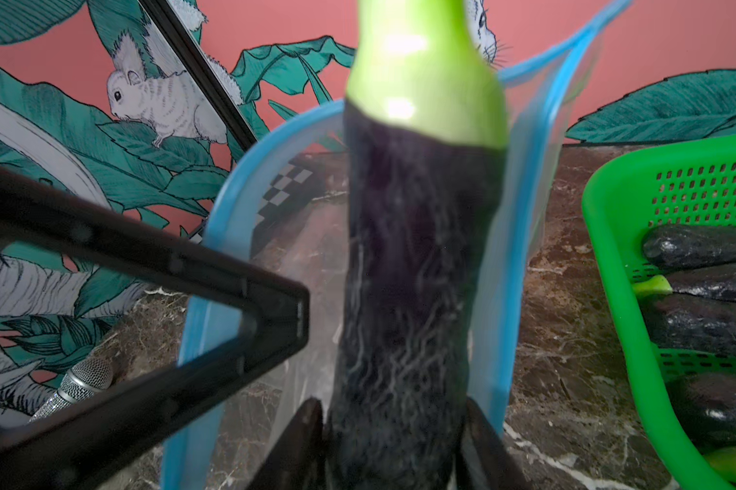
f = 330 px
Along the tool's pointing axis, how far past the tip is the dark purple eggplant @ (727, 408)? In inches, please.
3.0 in

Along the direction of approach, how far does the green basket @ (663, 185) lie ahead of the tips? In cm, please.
21.5 cm

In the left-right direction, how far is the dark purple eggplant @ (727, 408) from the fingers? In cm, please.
21.7 cm right

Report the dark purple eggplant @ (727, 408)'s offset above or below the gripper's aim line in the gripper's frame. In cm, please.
10.2 cm down

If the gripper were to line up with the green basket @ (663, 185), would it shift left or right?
right

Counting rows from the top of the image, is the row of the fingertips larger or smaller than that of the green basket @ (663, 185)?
larger

